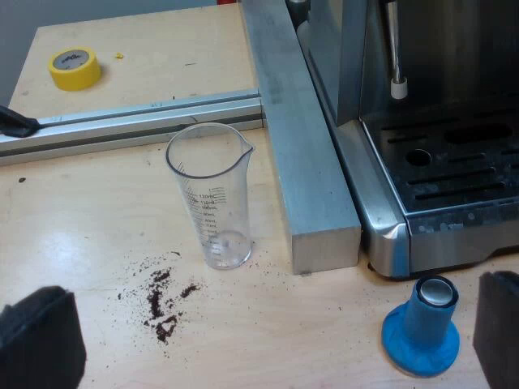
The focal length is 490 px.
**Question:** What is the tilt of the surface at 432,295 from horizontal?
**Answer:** About 4 deg

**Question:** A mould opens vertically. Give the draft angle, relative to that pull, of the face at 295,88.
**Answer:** About 88 deg

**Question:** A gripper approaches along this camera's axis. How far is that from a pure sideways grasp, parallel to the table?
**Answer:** About 47 deg

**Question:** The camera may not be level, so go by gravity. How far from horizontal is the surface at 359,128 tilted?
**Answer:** About 17 deg

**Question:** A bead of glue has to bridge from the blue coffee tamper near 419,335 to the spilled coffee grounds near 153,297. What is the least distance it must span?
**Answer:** About 15.9 cm

